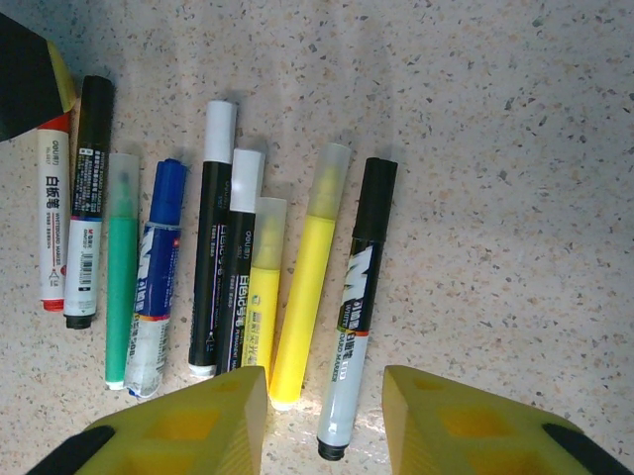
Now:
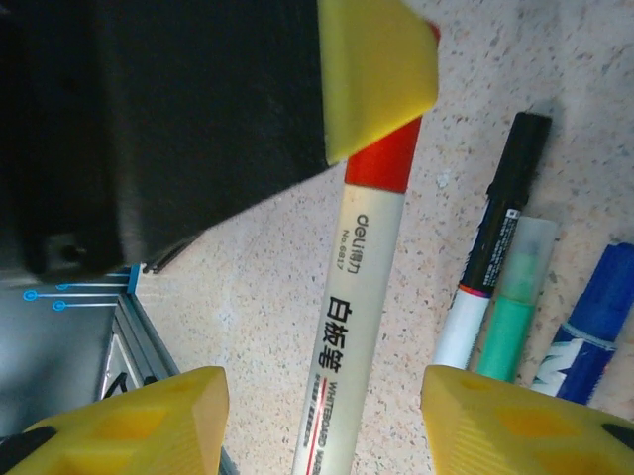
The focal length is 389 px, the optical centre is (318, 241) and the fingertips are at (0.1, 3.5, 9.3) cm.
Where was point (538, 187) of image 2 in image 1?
[124, 132]
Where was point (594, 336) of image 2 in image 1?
[162, 223]
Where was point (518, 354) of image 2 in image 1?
[132, 254]
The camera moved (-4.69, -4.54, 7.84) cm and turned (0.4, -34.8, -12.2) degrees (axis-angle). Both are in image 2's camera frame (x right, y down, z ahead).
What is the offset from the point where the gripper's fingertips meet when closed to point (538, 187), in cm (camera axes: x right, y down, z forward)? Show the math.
In image 1: (124, 132)
Lens distortion: small
Without the rotation = (124, 132) rotated by (-0.4, 34.8, 12.2) degrees = (398, 133)
Disparity in x = 398 − 538 = -140 px
Pixels from centre = 398 − 318 = 80 px
Depth = (focal length × move right − pixels from centre × move ahead) / disparity = (389 × (-4.69) − 80 × 7.84) / (-140) = (-1824.41 − 627.2) / (-140) = -2451.61 / (-140) = 17.5 cm
Right of the camera = (x − centre x) × depth / focal length = (538 − 318) × 17.5 / 389 = 9.9 cm
Down from the camera = (y − centre y) × depth / focal length = (187 − 241) × 17.5 / 389 = -2.4 cm
From the fingertips = (right, down, depth) − fingertips = (9.9, -2.4, 17.5) − (0.1, 3.5, 9.3) = (9.8, -5.9, 8.2) cm
Is that point where the fingertips would close? no
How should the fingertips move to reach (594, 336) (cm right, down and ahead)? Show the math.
In image 1: (162, 223)
Lens distortion: small
Without the rotation = (162, 223) rotated by (-0.4, 34.8, 12.2) degrees = (412, 221)
Disparity in x = 412 − 594 = -182 px
Pixels from centre = 412 − 318 = 94 px
Depth = (focal length × move right − pixels from centre × move ahead) / disparity = (389 × (-4.69) − 94 × 7.84) / (-182) = (-1824.41 − 736.96) / (-182) = -2561.37 / (-182) = 14.1 cm
Right of the camera ≈ 10.2 cm
Down from the camera ≈ 3.5 cm
From the fingertips = (right, down, depth) − fingertips = (10.2, 3.5, 14.1) − (0.1, 3.5, 9.3) = (10.1, 0.0, 4.8) cm
Is that point where the fingertips would close? no
